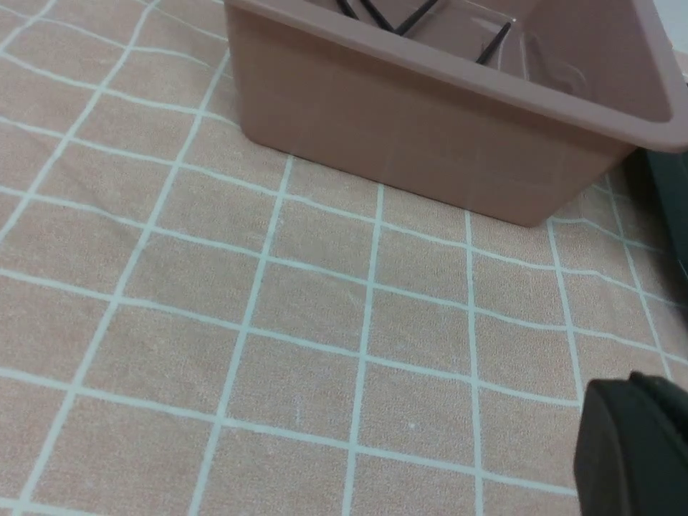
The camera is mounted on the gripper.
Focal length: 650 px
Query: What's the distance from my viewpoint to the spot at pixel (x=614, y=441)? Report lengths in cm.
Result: 9.6 centimeters
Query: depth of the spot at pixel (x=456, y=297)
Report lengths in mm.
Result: 286 millimeters
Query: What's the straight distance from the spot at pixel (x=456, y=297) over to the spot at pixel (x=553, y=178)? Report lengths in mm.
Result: 70 millimeters
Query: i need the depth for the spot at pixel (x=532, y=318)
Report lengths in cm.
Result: 29.1 centimeters
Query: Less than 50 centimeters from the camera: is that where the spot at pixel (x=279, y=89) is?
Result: Yes
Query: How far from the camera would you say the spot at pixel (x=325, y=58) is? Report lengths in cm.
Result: 25.5 centimeters
